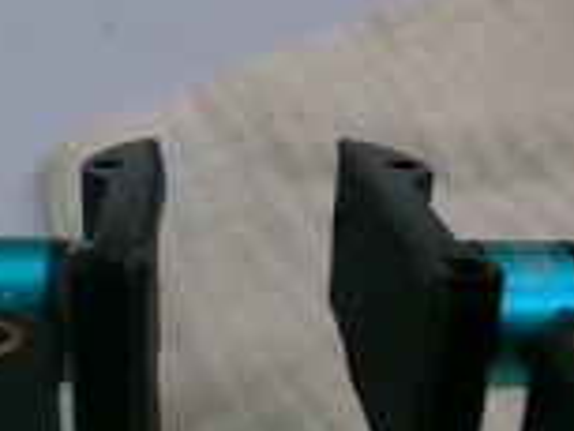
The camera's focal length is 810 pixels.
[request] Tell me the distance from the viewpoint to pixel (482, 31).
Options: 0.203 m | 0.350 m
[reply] 0.203 m
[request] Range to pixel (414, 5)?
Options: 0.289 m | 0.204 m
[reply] 0.204 m
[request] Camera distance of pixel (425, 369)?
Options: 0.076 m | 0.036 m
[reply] 0.076 m
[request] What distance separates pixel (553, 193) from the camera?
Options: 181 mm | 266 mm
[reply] 181 mm
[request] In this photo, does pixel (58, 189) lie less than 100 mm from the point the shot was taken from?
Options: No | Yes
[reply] No
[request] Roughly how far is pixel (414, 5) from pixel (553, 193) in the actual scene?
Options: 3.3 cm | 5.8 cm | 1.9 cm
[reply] 5.8 cm
